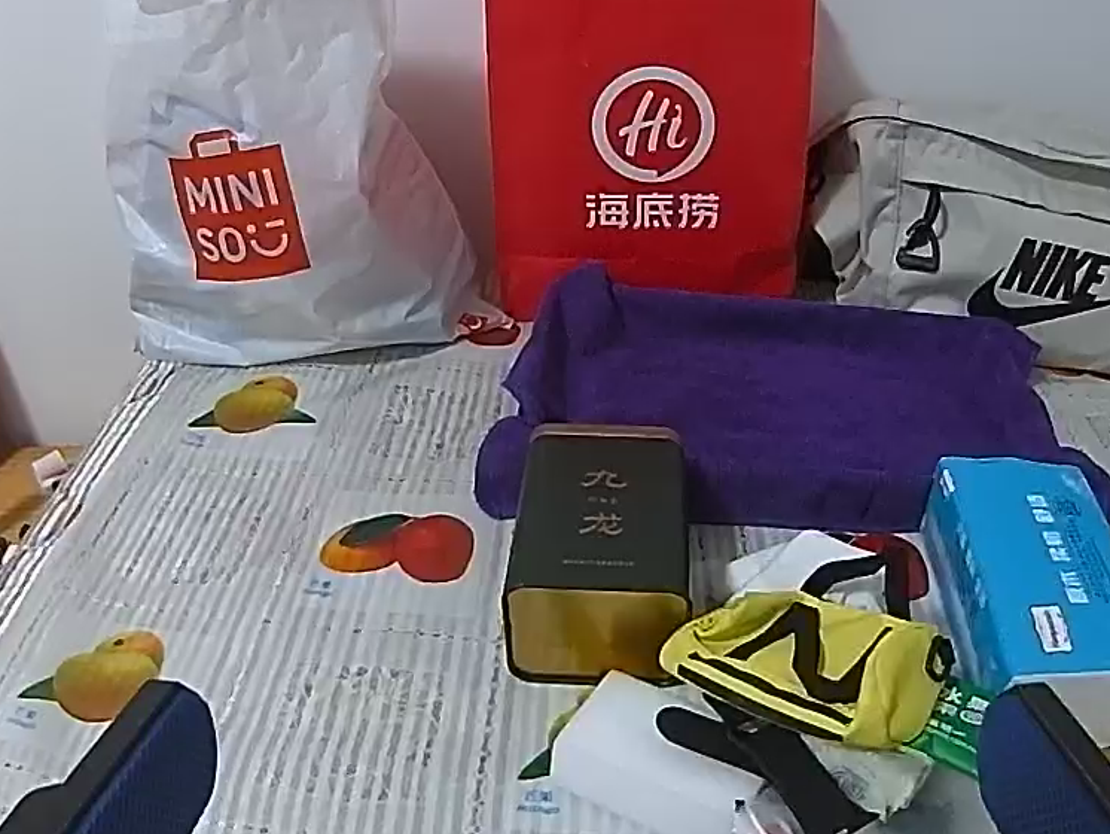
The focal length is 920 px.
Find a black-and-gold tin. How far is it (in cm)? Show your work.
Position in the image: (601, 550)
Edges: (509, 556), (688, 556)
Apparent size = 688 - 509 = 179 px
Actual size ≈ 7.8 cm
Depth = focal length × actual size / apparent size = 920 × 7.8 / 179 = 40.1 cm
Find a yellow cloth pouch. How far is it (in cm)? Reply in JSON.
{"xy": [810, 657], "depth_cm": 34.9}
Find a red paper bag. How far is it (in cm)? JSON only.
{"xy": [653, 125], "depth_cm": 61.5}
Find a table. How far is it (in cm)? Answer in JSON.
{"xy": [348, 632], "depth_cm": 43.3}
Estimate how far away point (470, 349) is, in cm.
66.0
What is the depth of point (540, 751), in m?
0.378
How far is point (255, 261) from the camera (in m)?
0.564
